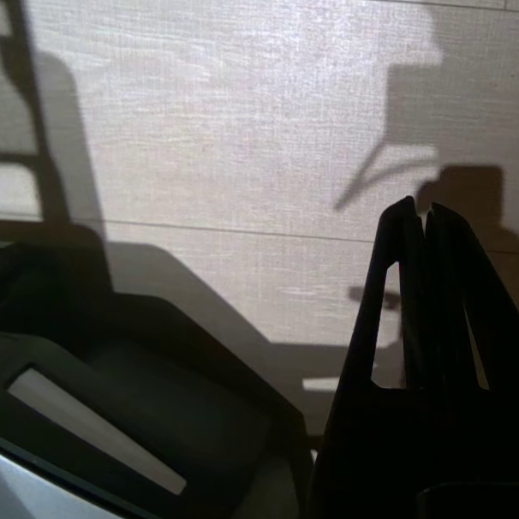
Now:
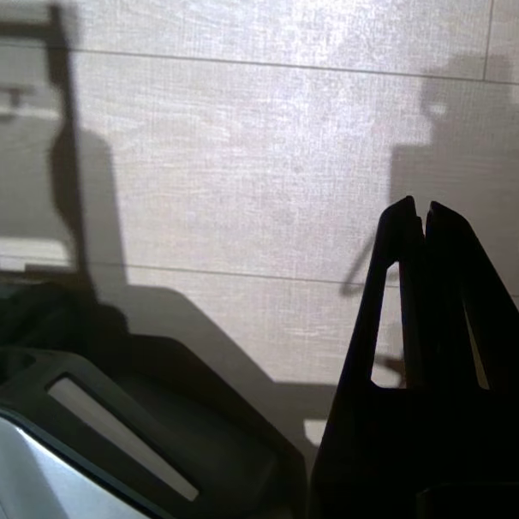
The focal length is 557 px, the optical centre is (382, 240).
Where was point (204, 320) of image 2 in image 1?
[192, 279]
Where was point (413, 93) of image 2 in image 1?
[421, 25]
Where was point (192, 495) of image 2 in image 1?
[179, 487]
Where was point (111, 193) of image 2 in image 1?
[80, 142]
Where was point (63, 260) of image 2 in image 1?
[35, 215]
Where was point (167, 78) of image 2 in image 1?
[133, 6]
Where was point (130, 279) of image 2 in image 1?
[109, 235]
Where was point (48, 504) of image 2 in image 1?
[17, 512]
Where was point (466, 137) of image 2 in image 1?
[482, 77]
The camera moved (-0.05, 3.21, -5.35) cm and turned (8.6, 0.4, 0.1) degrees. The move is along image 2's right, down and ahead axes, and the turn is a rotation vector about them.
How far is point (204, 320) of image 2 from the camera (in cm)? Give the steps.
In image 1: (192, 279)
Lens distortion: small
Without the rotation = (192, 279) rotated by (-8.6, -0.4, -0.1) degrees = (183, 365)
Shift in y = 365 - 320 = 45 px
Pixels from centre = 365 - 240 = 125 px
Depth = (focal length * move down - pixels from centre * move ahead) / shift = (557 * 3.21 - 125 * (-5.35)) / 45 = (1787.97 - (-668.75)) / 45 = 2456.72 / 45 = 54.6 cm
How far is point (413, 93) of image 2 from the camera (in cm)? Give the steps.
In image 1: (421, 25)
Lens distortion: small
Without the rotation = (421, 25) rotated by (-8.6, -0.4, -0.1) degrees = (415, 116)
Shift in y = 116 - 93 = 23 px
Pixels from centre = 116 - 240 = -124 px
Depth = (focal length * move down - pixels from centre * move ahead) / shift = (557 * 3.21 - (-124) * (-5.35)) / 23 = (1787.97 - 663.4) / 23 = 1124.57 / 23 = 48.9 cm
